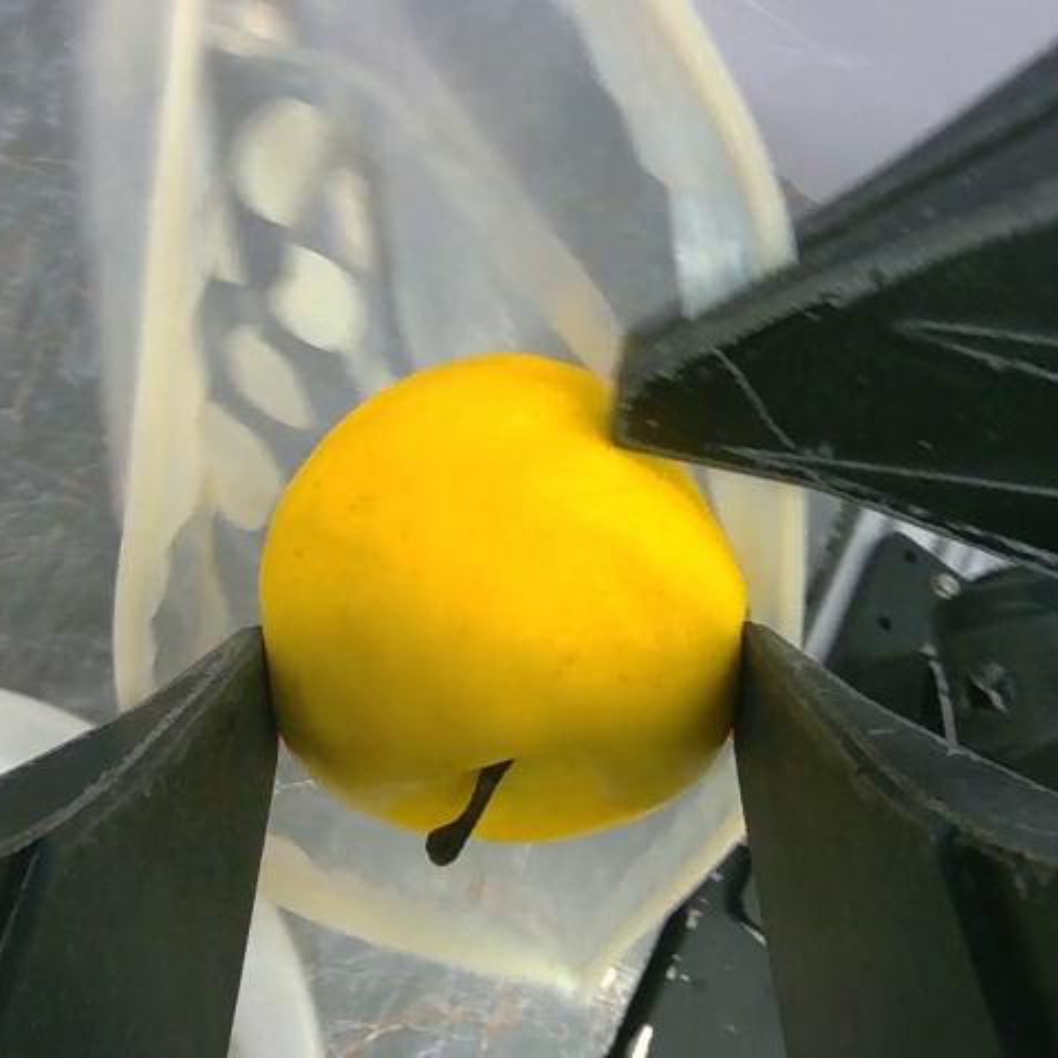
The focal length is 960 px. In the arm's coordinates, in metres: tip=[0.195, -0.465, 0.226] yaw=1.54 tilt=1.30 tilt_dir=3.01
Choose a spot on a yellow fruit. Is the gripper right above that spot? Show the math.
Yellow fruit: at (501, 585)
Going straight down, the gripper lands at: (507, 650)
Error right in the picture ≈ -0.010 m
Error up in the picture ≈ 0.000 m
Picture right, in the arm's axes = (cos(yaw), sin(yaw)) = (cos(1.54), sin(1.54)) = (0.031, 1.000)
Picture up, in the arm's axes = (-sin(yaw), cos(yaw)) = (-1.000, 0.031)
Move = error right × picture right + error up × picture up = -0.010 × (0.031, 1.000) + 0.000 × (-1.000, 0.031) = (0.000, -0.010) m
New position = tip + move = (0.195, -0.465) + (0.000, -0.010) = (0.195, -0.475) m
Length of the move = √(0.000² + (-0.010)²) = 0.010 m
Lined up (within 0.02 m)? 0.010 < 0.02, so yes
